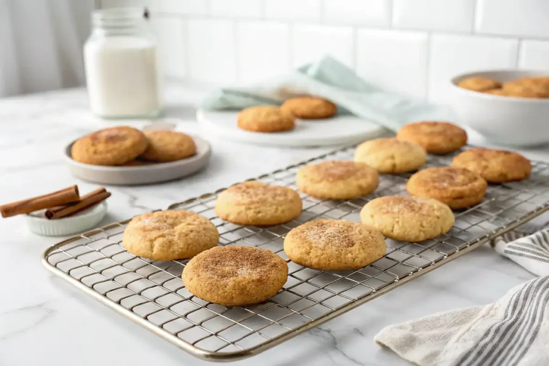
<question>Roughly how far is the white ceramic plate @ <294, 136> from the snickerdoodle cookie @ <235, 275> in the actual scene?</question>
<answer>39.5 cm</answer>
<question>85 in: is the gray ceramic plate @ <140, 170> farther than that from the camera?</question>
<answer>no</answer>
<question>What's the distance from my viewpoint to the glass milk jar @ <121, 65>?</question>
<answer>124.8 cm</answer>
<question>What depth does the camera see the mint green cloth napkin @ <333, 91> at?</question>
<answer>121.2 cm</answer>
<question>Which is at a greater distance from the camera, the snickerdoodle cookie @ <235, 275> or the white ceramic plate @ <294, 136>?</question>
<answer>the white ceramic plate</answer>
